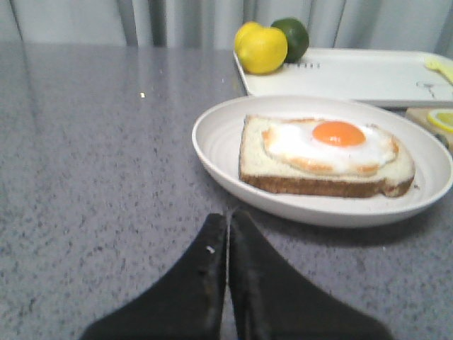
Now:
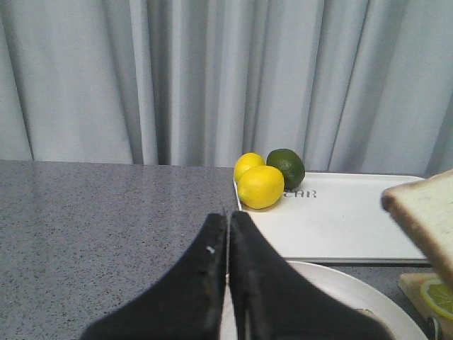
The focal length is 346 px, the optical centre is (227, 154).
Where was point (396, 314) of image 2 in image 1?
[403, 126]
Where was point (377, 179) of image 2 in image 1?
[384, 55]
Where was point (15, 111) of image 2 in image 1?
out of view
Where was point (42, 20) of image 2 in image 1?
out of view
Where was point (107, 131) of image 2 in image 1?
[97, 6]
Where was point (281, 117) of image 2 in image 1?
out of view
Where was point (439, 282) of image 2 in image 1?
[447, 111]
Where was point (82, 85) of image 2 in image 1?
out of view
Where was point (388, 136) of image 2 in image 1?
[398, 13]
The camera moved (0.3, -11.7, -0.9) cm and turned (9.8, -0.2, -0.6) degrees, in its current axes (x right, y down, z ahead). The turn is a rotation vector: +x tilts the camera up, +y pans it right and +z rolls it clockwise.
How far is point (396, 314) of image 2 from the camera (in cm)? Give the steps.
Match in image 1: (403, 126)
Lens distortion: small
Corrected for the turn = (403, 126) rotated by (-9.8, 0.2, 0.6) degrees = (405, 187)
Shift in y = 187 - 314 = -127 px
Pixels from centre = 187 - 154 = 33 px
Depth = (focal length * move down - pixels from centre * move ahead) / shift = (346 * (-11.7) - 33 * (-0.9)) / (-127) = (-4048.2 - (-29.7)) / (-127) = -4018.5 / (-127) = 31.6 cm
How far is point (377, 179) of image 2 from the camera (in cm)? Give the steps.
Match in image 1: (384, 55)
Lens distortion: small
Corrected for the turn = (384, 55) rotated by (-9.8, 0.2, 0.6) degrees = (381, 118)
Shift in y = 118 - 179 = -61 px
Pixels from centre = 118 - 154 = -36 px
Depth = (focal length * move down - pixels from centre * move ahead) / shift = (346 * (-11.7) - (-36) * (-0.9)) / (-61) = (-4048.2 - 32.4) / (-61) = -4080.6 / (-61) = 66.9 cm
